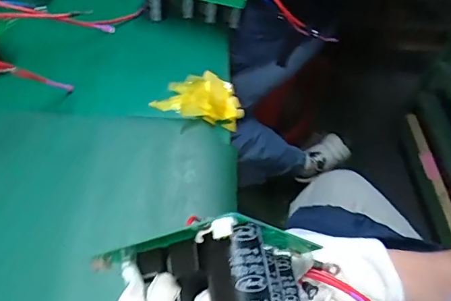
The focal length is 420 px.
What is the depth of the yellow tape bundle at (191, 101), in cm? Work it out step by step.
Endpoints: (150, 102), (236, 128)
True size ≈ 11.0 cm
Size in the image = √((236 − 150)² + (128 − 102)²) = 90 px
Distance from the camera = focal length × true size ÷ size in the image = 420 × 11.0 ÷ 90 = 51.3 cm
